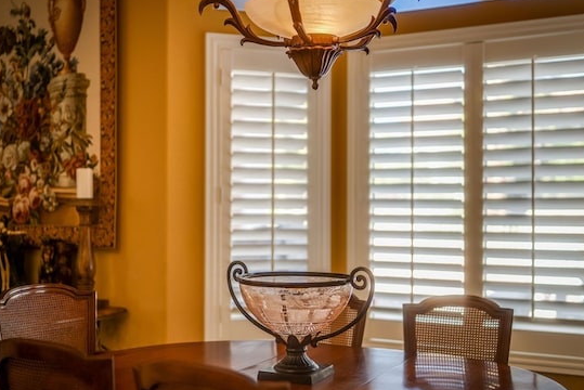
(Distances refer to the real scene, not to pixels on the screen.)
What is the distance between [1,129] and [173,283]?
4.46 feet

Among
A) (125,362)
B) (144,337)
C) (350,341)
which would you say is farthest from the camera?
(144,337)

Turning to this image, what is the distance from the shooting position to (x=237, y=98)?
11.1 feet

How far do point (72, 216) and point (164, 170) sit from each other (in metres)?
0.59

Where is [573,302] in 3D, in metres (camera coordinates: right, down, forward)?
(1.22, 0.47, 2.97)

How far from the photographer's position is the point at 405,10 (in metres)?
3.37

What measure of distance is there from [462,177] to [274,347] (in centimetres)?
128

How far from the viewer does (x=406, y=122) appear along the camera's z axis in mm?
3285

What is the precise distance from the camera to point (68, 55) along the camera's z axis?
140 inches

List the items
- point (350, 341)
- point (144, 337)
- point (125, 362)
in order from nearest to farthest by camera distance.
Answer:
point (125, 362), point (350, 341), point (144, 337)

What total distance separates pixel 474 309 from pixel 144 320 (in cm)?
164

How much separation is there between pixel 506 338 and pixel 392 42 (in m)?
1.59

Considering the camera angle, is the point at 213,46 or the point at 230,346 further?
the point at 213,46

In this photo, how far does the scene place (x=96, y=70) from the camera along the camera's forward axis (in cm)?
349

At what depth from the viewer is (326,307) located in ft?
6.46

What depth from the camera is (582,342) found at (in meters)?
2.94

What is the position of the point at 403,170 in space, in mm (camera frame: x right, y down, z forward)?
(533, -116, 3286)

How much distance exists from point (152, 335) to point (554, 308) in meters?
1.86

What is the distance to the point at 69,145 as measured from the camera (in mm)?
3537

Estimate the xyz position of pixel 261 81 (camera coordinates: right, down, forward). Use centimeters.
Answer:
(-15, -56, 341)

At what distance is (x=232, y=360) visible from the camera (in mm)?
2260

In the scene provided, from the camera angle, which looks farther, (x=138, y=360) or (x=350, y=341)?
(x=350, y=341)

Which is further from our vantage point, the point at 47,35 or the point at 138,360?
the point at 47,35
